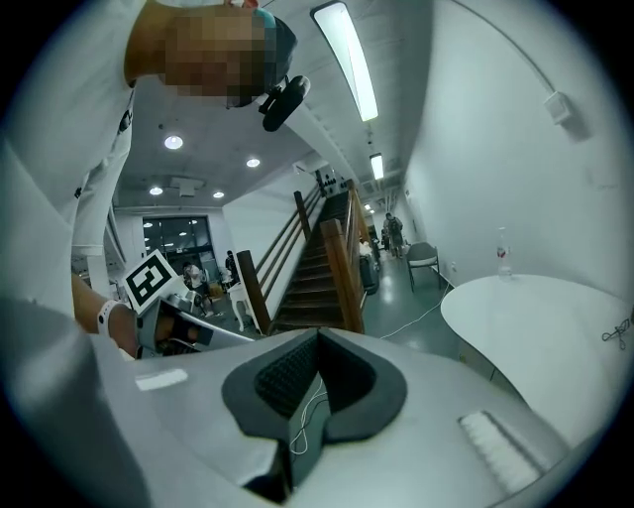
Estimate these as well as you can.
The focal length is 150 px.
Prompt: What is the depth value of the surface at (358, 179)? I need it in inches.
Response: Around 140.2 in.

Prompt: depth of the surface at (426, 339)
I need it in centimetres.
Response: Around 111.8 cm.

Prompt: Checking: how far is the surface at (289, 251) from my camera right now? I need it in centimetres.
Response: Around 311.0 cm.

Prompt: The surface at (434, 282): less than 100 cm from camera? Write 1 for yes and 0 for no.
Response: 0

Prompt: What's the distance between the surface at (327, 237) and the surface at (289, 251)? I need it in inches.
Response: Around 73.0 in.

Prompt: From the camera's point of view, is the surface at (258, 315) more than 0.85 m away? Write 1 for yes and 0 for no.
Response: 1

